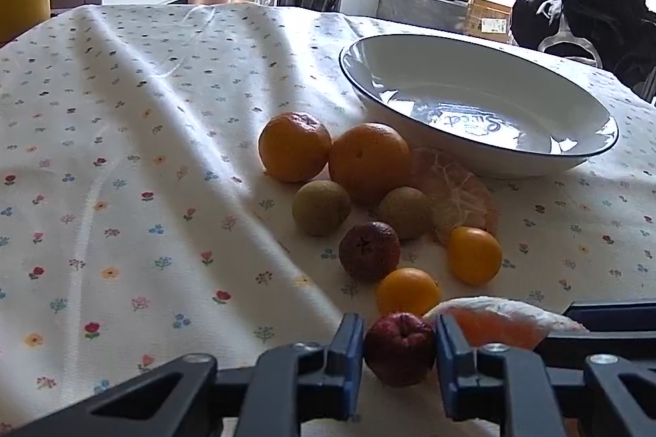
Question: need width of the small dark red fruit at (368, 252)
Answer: 26 mm.

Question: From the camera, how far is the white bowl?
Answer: 400 mm.

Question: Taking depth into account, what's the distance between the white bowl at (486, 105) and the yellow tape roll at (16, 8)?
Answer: 494 mm.

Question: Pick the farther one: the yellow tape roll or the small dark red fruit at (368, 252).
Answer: The yellow tape roll.

